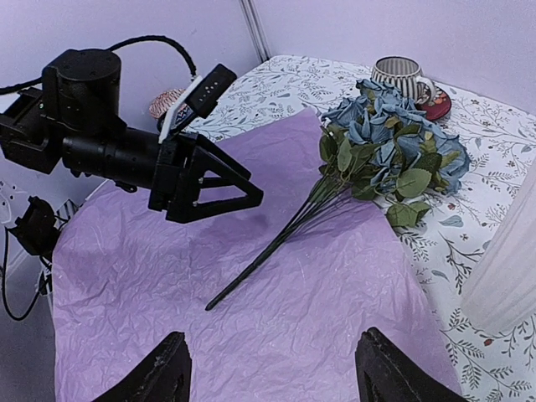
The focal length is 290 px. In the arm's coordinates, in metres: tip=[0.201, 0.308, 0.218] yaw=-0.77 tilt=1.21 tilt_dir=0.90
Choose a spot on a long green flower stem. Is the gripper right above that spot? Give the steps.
Long green flower stem: pixel (310, 208)
Spot straight below the gripper: (328, 386)
Gap right in the image ≈ 0.002 m
Gap up in the image ≈ 0.228 m
Image right, in the arm's axes = (cos(yaw), sin(yaw)) = (cos(-0.77), sin(-0.77)) = (0.718, -0.696)
Image up, in the arm's axes = (-sin(yaw), cos(yaw)) = (0.696, 0.718)
Move = gap right × image right + gap up × image up = 0.002 × (0.718, -0.696) + 0.228 × (0.696, 0.718) = (0.160, 0.162) m
New position = tip + move = (0.201, 0.308) + (0.160, 0.162) = (0.361, 0.470) m
Length of the move = √(0.160² + 0.162²) = 0.228 m
Lined up (within 0.02 m)? 0.228 ≥ 0.02, so no
